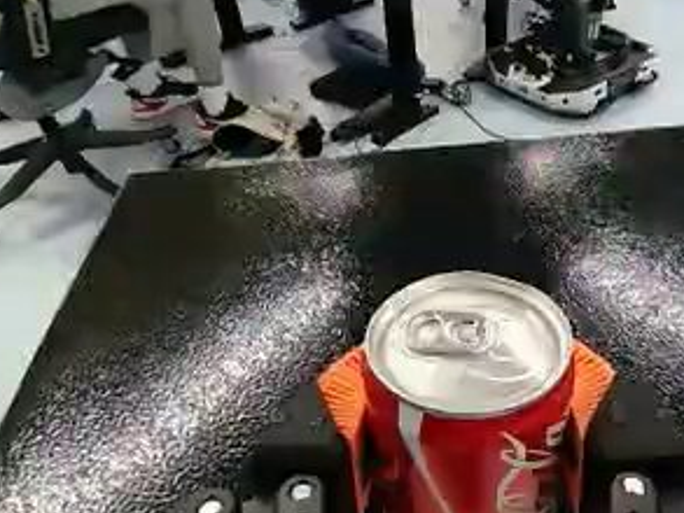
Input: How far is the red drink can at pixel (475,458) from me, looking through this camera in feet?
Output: 0.4
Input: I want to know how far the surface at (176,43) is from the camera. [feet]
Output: 6.3
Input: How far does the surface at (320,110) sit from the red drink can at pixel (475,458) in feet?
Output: 7.3
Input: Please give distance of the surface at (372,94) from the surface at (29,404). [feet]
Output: 7.1
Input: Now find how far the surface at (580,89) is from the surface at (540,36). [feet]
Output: 1.2
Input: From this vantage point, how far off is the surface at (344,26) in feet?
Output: 10.1
